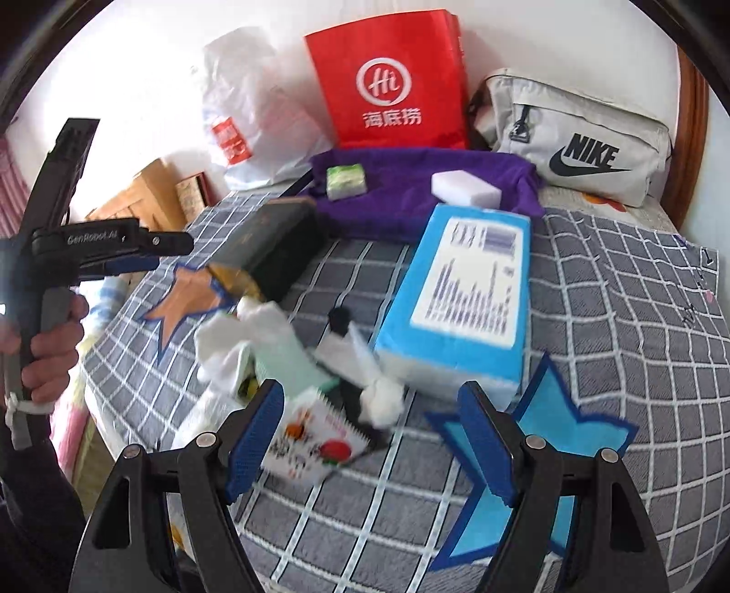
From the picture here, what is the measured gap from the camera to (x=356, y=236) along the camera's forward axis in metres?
0.315

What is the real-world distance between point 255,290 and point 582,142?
1.538 feet

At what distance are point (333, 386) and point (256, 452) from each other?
4.98 inches

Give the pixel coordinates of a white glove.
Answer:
(237, 338)

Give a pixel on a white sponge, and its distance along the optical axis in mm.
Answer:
(466, 190), 288 mm

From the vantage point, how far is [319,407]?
0.499 ft

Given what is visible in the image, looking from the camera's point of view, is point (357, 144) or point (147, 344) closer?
point (147, 344)

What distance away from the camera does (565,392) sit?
16.7 centimetres

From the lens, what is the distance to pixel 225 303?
0.300 metres

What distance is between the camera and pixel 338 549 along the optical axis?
13.3cm

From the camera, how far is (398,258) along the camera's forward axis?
0.288m

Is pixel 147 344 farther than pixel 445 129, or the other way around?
pixel 445 129

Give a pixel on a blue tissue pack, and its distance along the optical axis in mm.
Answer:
[461,301], 169 mm

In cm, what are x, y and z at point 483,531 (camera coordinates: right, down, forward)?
(6.9, 13.6, 12.2)

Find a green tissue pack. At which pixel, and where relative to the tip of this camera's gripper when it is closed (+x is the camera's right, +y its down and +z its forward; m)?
(347, 181), offset (-0.034, -0.216, 0.233)

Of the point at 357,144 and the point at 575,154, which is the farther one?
the point at 357,144

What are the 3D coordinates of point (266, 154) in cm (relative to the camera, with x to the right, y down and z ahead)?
(-18.4, -27.3, 41.3)

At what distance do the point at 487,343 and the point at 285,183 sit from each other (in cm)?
47.8

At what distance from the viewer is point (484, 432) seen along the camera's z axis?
0.269ft

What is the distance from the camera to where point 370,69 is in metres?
0.310

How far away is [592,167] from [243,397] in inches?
19.98

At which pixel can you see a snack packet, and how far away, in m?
[315, 443], 0.154 m
